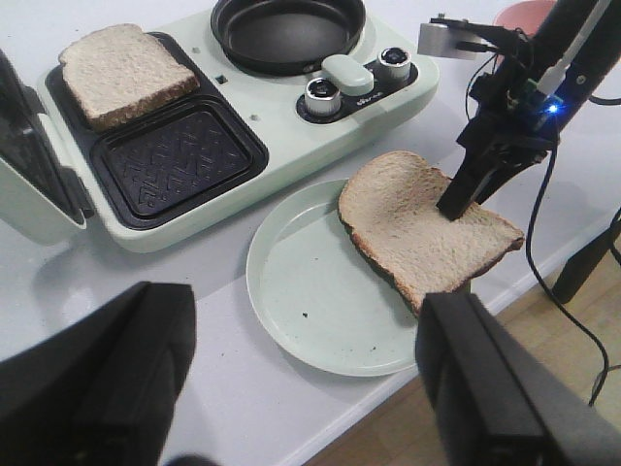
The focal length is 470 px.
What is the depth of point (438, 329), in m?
0.099
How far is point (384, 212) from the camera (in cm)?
41.0
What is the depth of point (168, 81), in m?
0.462
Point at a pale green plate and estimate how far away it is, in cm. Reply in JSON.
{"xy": [322, 303], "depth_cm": 39.2}
